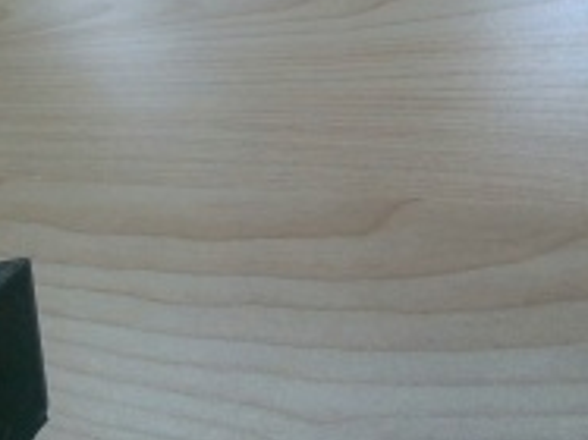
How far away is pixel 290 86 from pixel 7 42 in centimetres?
13.4

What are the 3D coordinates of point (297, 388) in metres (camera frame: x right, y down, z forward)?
(0.001, 0.041, 0.165)

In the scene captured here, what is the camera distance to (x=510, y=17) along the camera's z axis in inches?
9.13

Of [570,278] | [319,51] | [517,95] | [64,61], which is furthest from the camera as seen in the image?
[64,61]

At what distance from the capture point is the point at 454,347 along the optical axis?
0.535 feet

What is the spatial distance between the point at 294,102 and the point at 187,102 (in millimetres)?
39

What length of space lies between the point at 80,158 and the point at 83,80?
0.140ft

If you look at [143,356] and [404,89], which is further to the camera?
[404,89]

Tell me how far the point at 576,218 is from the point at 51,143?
0.173 meters

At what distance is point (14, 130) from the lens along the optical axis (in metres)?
0.251

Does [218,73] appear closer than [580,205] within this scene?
No

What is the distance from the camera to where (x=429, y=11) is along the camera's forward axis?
243mm

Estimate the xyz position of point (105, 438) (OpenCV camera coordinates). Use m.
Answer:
(-0.046, 0.054, 0.168)

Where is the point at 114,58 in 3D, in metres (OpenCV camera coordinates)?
(-0.069, -0.062, 0.265)

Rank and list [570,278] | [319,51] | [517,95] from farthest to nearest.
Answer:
1. [319,51]
2. [517,95]
3. [570,278]

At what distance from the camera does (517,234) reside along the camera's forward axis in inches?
7.03

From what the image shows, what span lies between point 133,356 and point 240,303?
0.103 ft

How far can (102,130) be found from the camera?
0.240 meters

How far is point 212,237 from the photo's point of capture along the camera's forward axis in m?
0.200

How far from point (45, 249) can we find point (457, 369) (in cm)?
12.9

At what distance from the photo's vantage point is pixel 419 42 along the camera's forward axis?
0.766 ft

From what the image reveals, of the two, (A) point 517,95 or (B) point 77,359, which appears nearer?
(B) point 77,359

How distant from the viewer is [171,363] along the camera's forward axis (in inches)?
6.96
